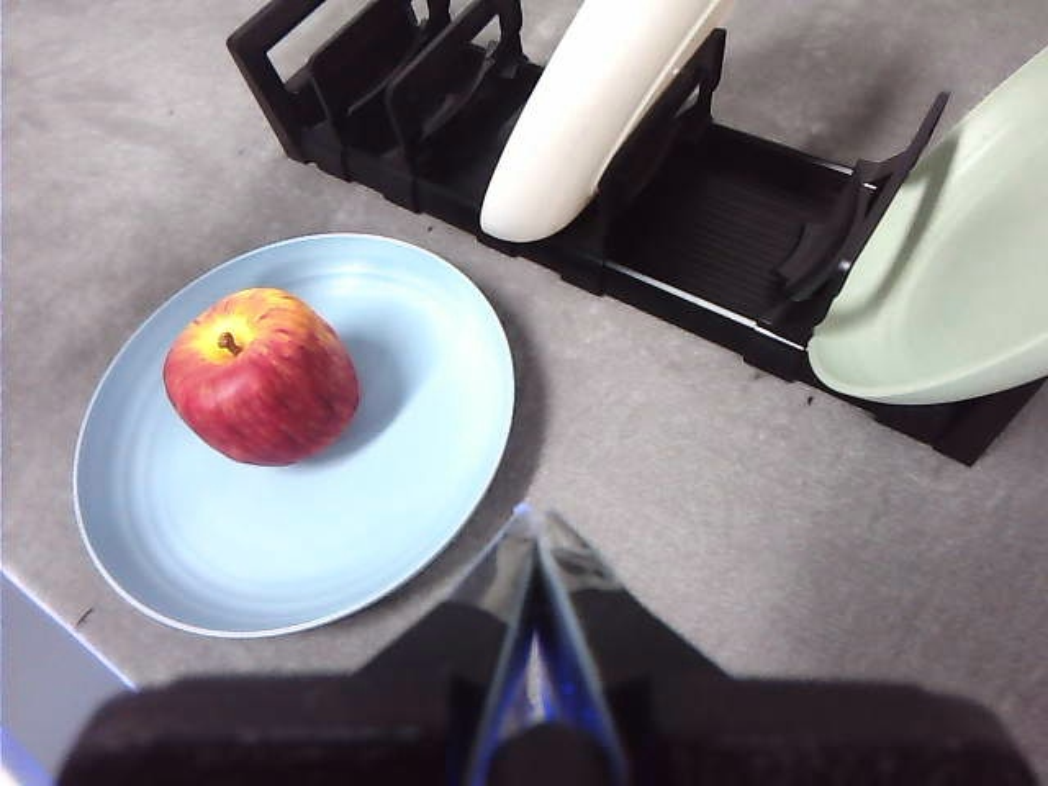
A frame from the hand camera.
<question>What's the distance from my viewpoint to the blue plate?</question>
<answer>I'd estimate 32.2 cm.</answer>
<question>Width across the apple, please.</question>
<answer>Close to 7.5 cm.</answer>
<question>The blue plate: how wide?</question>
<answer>About 19.8 cm, judging by the image.</answer>
